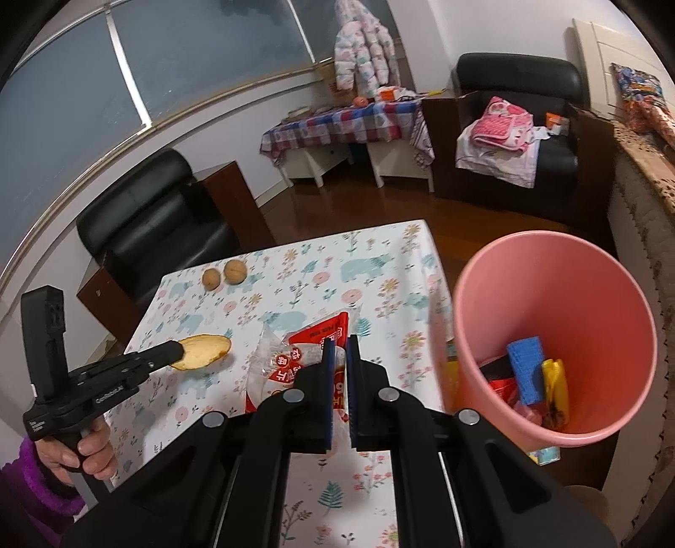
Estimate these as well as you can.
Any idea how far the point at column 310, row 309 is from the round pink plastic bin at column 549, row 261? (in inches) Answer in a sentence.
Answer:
The vector from the point at column 310, row 309 to the round pink plastic bin at column 549, row 261 has a length of 11.3 inches.
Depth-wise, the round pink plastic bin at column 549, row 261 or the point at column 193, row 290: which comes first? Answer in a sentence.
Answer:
From the camera's viewpoint, the closer of the round pink plastic bin at column 549, row 261 and the point at column 193, row 290 is the round pink plastic bin at column 549, row 261.
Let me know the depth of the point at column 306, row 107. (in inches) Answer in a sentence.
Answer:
The camera sees the point at column 306, row 107 at a depth of 69.8 inches.
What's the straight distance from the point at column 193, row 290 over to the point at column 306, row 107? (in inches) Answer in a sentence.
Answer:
The 3D distance between the point at column 193, row 290 and the point at column 306, row 107 comes to 77.1 inches.
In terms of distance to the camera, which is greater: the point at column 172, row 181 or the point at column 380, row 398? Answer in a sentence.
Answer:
Ranking the point at column 172, row 181 and the point at column 380, row 398 by depth, the farther comes out as the point at column 172, row 181.
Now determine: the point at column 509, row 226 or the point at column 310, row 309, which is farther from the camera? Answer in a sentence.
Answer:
When the point at column 509, row 226 and the point at column 310, row 309 are compared by camera distance, the farther is the point at column 509, row 226.
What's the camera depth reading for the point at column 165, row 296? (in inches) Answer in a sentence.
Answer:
The distance between the lens and the point at column 165, row 296 is 17.0 inches.
